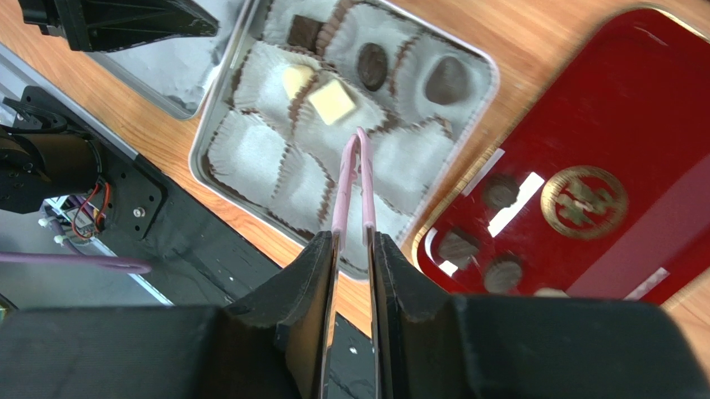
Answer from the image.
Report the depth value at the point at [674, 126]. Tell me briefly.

The depth is 10 inches.

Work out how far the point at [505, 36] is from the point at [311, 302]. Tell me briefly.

Around 10 inches.

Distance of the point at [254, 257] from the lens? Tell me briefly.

14 inches, roughly.

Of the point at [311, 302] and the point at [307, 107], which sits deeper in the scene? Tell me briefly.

My answer is the point at [307, 107].

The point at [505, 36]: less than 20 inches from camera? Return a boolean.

True

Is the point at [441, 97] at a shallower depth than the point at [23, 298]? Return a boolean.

True

